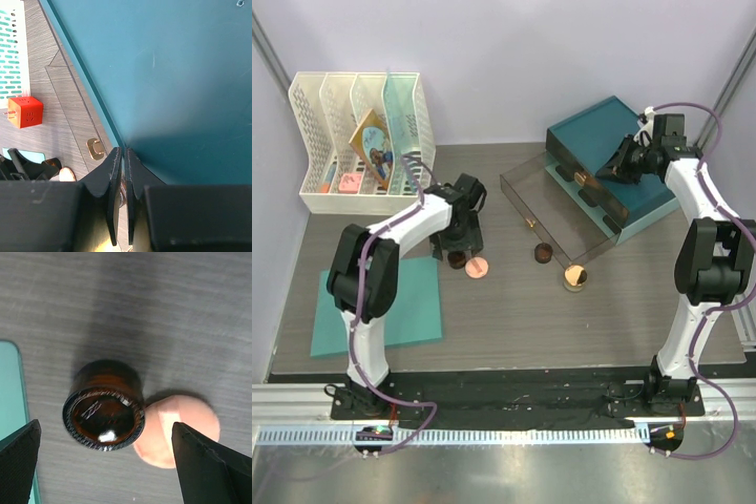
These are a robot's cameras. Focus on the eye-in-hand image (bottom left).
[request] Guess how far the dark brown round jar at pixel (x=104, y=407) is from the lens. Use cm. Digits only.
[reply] 14.5
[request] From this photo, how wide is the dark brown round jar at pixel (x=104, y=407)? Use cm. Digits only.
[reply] 4.2
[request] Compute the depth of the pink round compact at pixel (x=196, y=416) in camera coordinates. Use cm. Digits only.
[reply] 17.0
